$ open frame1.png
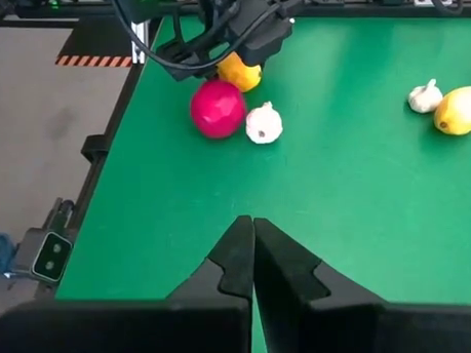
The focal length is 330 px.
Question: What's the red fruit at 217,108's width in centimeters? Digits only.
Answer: 6.4

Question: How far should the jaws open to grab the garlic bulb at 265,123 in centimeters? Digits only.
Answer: 4.5

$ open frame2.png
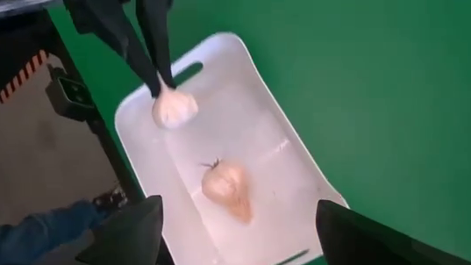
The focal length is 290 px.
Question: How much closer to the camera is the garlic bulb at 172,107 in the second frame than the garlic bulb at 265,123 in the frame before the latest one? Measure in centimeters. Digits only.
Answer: 18.3

